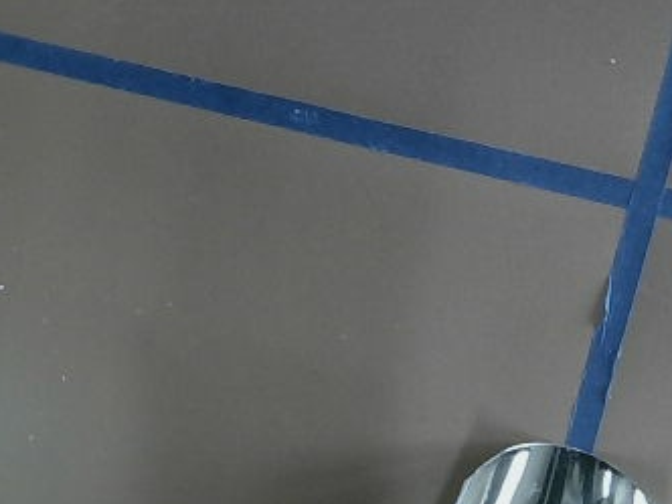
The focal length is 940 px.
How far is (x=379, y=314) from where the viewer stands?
0.33 m

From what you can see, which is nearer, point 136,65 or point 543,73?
point 543,73

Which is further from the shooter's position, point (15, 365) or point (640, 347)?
point (15, 365)

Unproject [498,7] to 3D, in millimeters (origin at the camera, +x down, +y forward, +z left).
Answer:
(-83, 321, -55)

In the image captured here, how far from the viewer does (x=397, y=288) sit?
32.8 centimetres

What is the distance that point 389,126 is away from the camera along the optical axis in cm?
32.8

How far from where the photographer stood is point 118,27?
343 mm

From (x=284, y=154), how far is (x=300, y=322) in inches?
2.33

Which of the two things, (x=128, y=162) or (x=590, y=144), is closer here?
(x=590, y=144)

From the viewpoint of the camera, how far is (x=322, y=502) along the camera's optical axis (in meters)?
0.33

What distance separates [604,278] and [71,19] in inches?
8.14

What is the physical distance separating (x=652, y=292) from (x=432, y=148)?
9.1cm

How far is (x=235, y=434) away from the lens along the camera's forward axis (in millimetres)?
338

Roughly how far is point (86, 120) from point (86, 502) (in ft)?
0.46

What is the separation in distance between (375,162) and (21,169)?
12.7cm

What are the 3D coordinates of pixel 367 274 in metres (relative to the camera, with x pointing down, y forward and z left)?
(0.008, 0.330, -0.011)

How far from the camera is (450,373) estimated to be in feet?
1.07

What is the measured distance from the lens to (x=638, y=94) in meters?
0.31

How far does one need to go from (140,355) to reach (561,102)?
0.569 feet

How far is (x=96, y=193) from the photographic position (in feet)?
1.13

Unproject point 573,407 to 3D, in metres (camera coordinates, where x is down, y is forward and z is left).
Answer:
(0.054, 0.318, -0.083)
